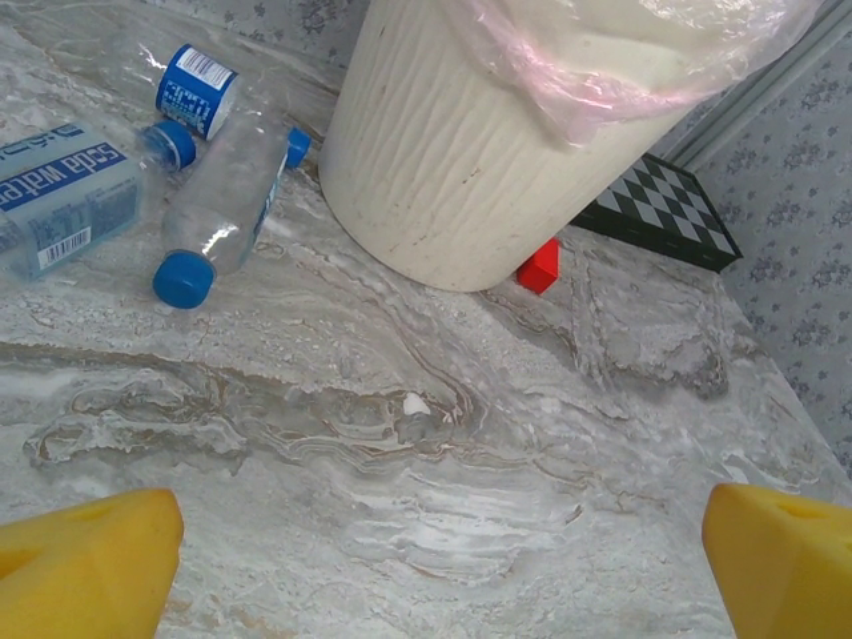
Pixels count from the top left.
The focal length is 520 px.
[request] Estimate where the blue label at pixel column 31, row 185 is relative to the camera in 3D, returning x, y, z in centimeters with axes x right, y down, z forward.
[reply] (-20.8, -7.0, 26.8)
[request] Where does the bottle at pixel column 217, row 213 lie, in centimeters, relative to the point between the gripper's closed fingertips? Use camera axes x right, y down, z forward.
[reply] (-13.4, -10.1, 23.0)
